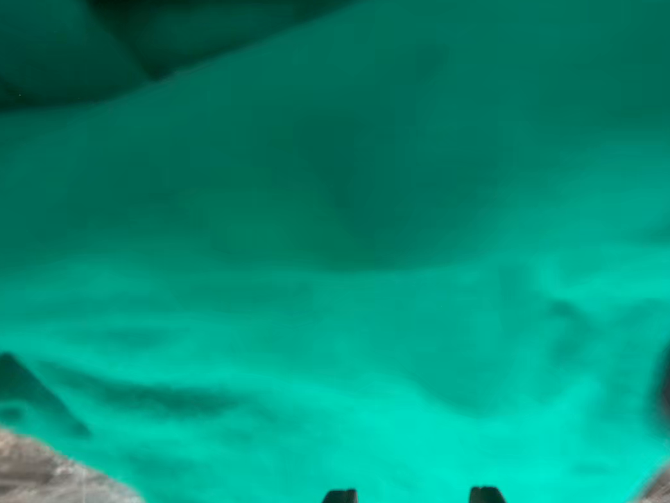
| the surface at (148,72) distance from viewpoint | 78mm. |
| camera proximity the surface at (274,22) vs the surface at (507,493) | The surface at (274,22). |
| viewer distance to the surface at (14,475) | 142mm. |
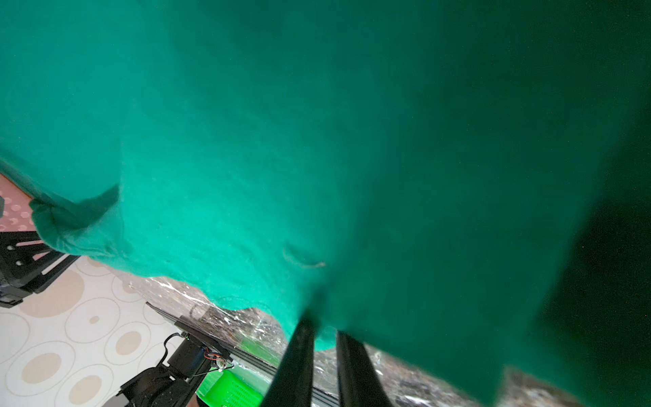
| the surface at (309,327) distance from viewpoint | 86mm. |
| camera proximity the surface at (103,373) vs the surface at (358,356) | The surface at (358,356). |
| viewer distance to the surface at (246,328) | 245mm. |
